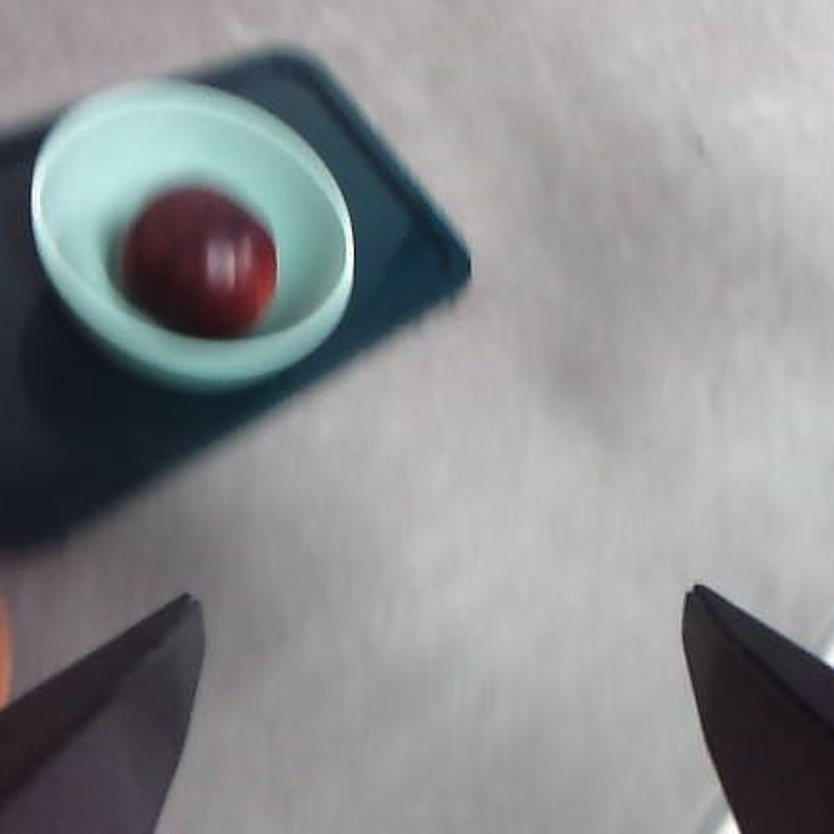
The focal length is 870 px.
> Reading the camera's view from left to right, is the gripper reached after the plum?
yes
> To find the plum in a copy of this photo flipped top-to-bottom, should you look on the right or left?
left
